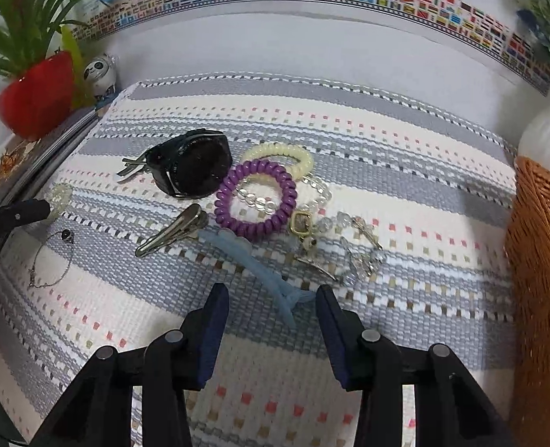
Judge whether the black watch @ (194,166) lies more than 28 cm away from the camera.
no
Judge whether the yellow coil @ (285,151) lies more than 8.5 cm away from the camera.
yes
Judge whether the spot at pixel (364,28) lies more than 13 cm away from the camera.
yes
Judge whether the silver clip @ (171,232) lies more than 25 cm away from the camera.
no
Judge whether the light blue hair clip @ (250,257) lies more than 20 cm away from the camera.
no
Judge whether the spot at pixel (391,250) lies more than 6 cm away from the camera.
yes
Give me the range from the camera to the spot at pixel (461,165). Tell me briefly.
Depth: 19.8 cm.
